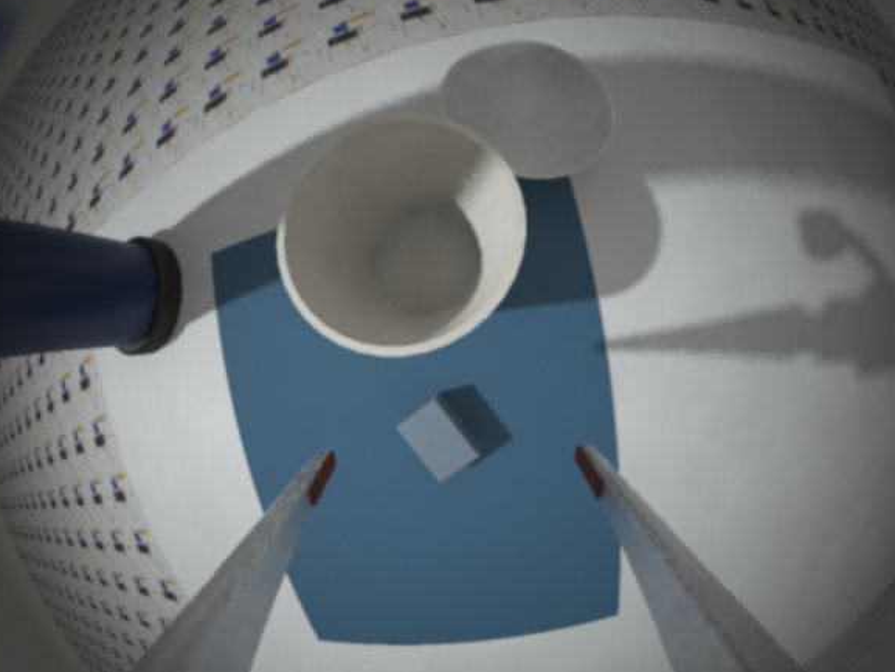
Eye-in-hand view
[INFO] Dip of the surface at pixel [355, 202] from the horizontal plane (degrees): 80
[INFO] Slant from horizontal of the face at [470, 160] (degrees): 80
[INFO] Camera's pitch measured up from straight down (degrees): 5
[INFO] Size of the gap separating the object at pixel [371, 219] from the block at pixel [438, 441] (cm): 3.6
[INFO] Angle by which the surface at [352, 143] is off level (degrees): 79
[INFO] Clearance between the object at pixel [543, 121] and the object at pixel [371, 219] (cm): 2.0
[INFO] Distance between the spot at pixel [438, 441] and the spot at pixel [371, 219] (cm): 11.8
